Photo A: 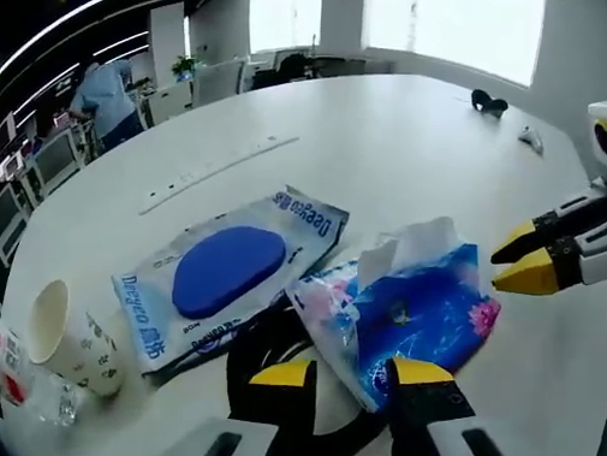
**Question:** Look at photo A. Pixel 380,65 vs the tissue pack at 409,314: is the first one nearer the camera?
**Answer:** no

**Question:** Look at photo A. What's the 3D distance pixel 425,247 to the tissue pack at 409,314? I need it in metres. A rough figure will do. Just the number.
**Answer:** 0.05

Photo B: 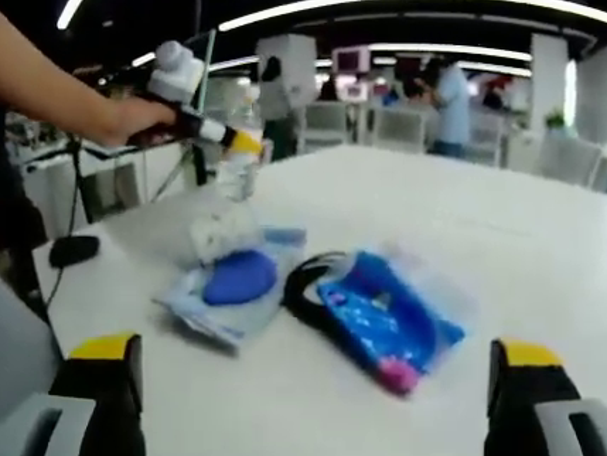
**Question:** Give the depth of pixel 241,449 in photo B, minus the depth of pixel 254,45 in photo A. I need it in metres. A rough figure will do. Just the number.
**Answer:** -3.24

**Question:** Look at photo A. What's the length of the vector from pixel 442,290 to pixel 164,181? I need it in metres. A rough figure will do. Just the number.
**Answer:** 0.42

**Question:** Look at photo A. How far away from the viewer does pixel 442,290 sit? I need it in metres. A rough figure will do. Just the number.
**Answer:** 0.15

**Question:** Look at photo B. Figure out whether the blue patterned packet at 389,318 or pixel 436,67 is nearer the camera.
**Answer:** blue patterned packet at 389,318

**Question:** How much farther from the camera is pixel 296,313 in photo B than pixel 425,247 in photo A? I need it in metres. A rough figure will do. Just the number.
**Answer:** 0.14

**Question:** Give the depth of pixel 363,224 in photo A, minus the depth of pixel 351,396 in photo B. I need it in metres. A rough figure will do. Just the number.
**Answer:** 0.05

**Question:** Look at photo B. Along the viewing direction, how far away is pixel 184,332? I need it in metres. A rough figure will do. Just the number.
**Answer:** 0.27

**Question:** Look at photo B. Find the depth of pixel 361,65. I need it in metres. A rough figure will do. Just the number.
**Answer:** 3.15

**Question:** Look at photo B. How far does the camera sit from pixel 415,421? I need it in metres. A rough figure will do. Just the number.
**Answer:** 0.18

